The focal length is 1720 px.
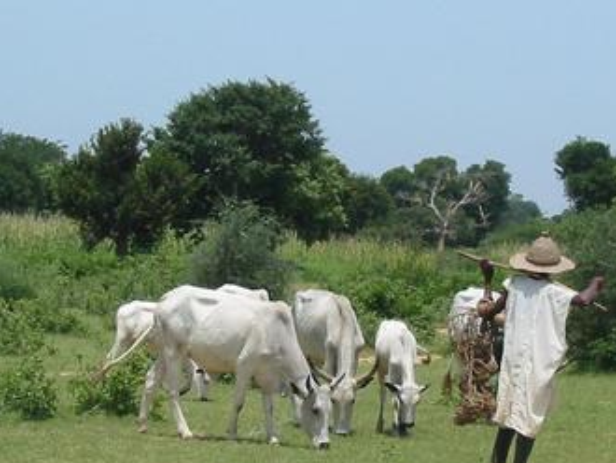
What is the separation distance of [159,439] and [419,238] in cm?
4696

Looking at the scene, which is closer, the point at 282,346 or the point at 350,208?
the point at 282,346

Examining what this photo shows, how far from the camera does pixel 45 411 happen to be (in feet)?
69.5

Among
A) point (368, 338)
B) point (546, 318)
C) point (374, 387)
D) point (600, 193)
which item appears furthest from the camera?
point (600, 193)

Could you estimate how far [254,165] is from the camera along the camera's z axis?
59355mm

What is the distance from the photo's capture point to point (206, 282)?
36.0 meters

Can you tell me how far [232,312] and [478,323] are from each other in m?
4.01

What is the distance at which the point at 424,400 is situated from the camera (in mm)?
26712

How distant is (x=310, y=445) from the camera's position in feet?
65.3

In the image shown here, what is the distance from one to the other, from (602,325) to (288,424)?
1083cm

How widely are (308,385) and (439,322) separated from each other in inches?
685

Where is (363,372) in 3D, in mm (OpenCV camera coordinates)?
(936, 2397, 29236)

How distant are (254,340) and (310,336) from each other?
3.27 m

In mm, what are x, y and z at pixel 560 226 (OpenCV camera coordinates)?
(5052, -93, 34346)

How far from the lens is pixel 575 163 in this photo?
79257 mm

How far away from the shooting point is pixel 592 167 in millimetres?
77198

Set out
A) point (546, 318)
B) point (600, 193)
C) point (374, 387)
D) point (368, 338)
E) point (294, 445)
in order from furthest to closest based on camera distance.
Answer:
point (600, 193)
point (368, 338)
point (374, 387)
point (294, 445)
point (546, 318)

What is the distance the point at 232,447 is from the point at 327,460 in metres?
1.42

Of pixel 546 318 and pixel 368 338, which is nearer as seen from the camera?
pixel 546 318

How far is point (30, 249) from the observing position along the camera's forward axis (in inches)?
1813

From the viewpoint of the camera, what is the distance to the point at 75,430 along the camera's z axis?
66.6 feet

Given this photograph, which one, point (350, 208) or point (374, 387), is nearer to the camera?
point (374, 387)

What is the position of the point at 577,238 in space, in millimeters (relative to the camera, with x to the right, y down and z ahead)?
(5206, 126, 33192)
